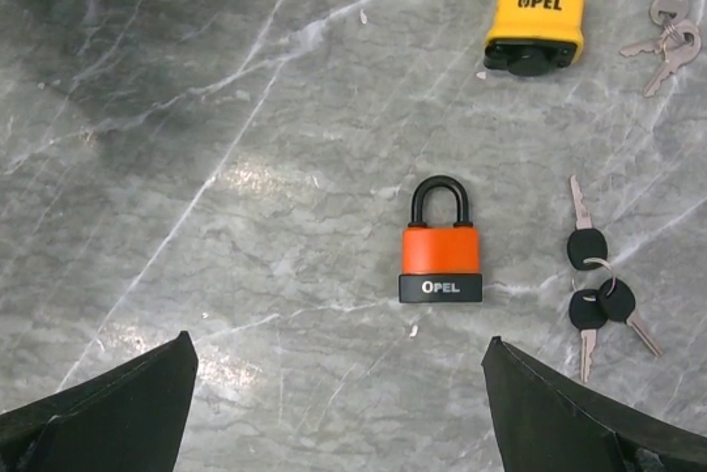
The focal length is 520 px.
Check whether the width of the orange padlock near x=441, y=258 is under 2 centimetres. No.
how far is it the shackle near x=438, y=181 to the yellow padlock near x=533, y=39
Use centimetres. 8.6
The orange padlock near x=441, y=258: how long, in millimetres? 71
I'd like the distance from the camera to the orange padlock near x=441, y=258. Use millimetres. 281
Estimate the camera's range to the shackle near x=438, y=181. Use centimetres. 29.1
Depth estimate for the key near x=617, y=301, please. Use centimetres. 28.5
